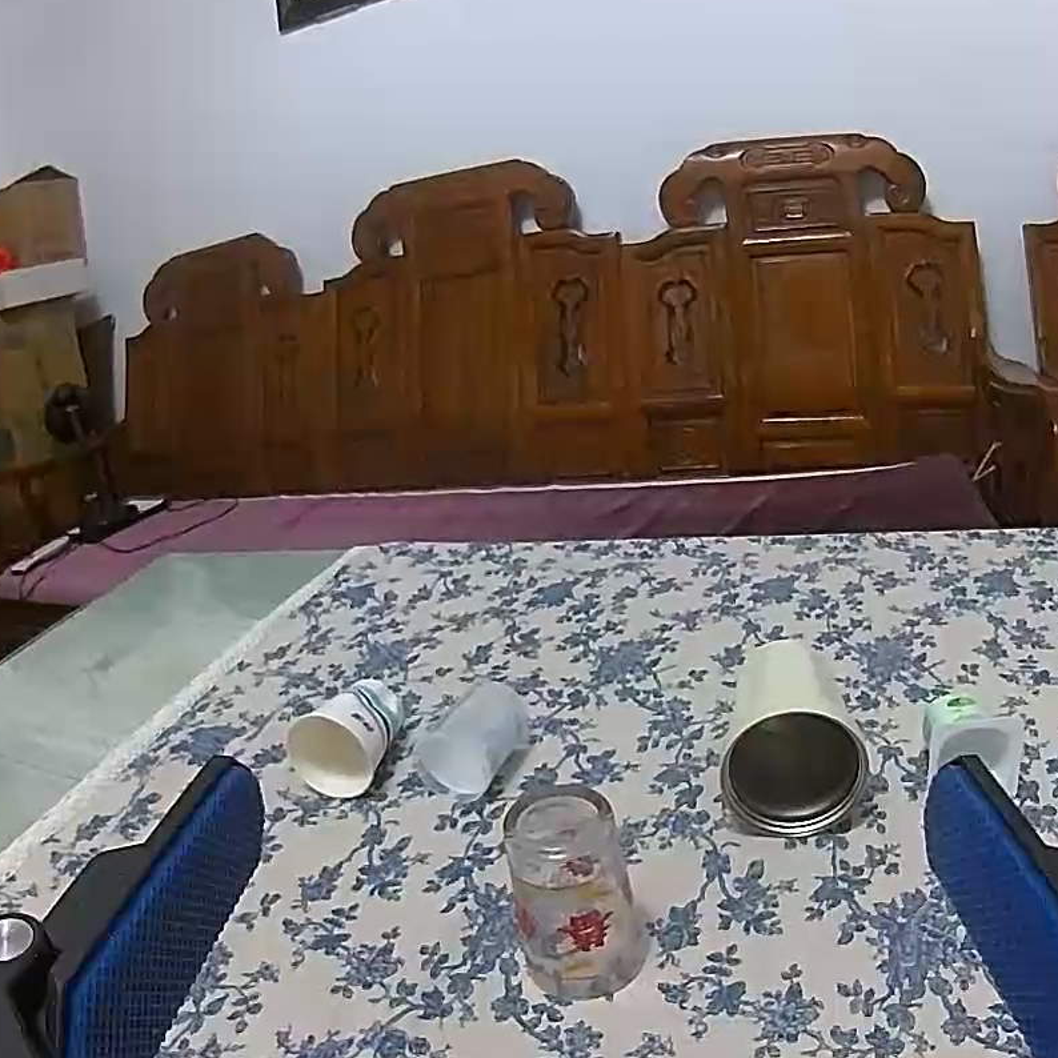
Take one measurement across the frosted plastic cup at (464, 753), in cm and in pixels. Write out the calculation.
Actual span ≈ 9.1 cm
Opposite edges: (434, 784), (520, 697)
Span in pixels = √((520 - 434)² + (784 - 697)²) = 122 px
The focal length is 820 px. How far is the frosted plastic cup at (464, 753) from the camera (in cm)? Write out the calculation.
Depth = focal length × actual span / span in pixels = 820 × 9.1 / 122 = 61.2 cm
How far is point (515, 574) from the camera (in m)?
0.935
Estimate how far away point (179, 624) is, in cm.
91.9
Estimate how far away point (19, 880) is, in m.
0.474
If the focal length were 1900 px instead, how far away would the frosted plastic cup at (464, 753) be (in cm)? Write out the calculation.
Depth = focal length × actual span / span in pixels = 1900 × 9.1 / 122 = 141.7 cm
